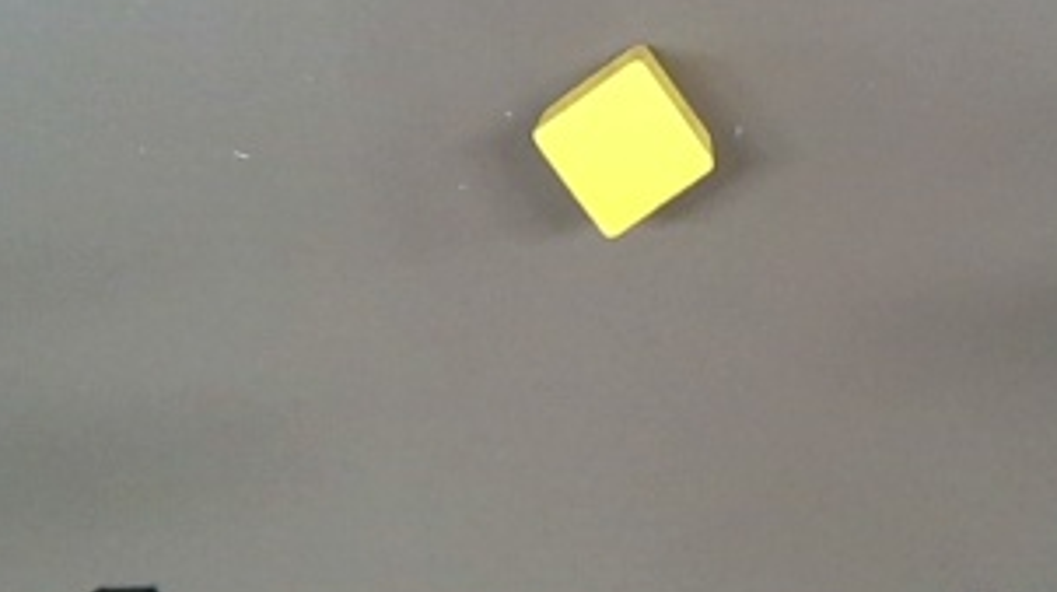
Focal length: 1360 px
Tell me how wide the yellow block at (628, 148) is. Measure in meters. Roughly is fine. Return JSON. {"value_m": 0.05}
